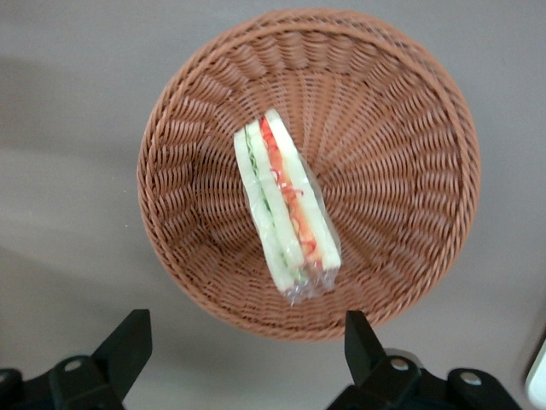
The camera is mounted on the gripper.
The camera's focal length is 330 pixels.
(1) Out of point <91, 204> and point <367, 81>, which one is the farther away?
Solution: point <91, 204>
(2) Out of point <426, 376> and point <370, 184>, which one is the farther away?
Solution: point <370, 184>
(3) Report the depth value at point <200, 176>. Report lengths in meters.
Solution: 0.326
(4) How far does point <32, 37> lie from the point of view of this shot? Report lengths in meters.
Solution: 0.302
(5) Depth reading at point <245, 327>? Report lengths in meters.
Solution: 0.324
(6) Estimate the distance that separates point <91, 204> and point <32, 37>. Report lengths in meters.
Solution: 0.162
